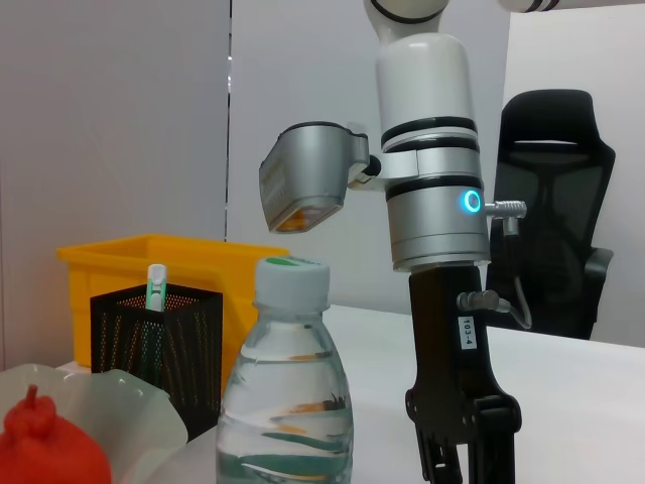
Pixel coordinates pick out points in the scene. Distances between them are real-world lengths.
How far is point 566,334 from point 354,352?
1.628m

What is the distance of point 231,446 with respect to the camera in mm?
251

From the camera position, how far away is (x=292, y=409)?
245 millimetres

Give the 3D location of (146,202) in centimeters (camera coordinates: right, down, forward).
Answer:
(-21.4, -5.3, 77.9)

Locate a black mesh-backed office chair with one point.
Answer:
(549,213)

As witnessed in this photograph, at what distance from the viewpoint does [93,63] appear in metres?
0.676

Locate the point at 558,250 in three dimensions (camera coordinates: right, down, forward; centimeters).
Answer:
(85.4, 2.2, 217.3)

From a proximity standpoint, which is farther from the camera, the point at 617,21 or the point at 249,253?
the point at 617,21

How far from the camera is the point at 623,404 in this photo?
1.916 ft

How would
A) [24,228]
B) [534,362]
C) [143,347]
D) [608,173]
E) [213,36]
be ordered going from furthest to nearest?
1. [608,173]
2. [213,36]
3. [534,362]
4. [24,228]
5. [143,347]

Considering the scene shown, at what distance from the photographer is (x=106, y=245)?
64.6 centimetres

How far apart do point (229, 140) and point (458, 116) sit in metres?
0.631

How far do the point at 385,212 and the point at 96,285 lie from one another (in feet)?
1.489

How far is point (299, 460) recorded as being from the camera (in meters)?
0.242

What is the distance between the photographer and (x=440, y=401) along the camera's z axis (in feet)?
1.133

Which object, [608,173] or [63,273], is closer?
[63,273]

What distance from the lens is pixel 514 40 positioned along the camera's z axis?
2.283 meters

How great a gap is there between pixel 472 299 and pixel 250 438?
15.5cm
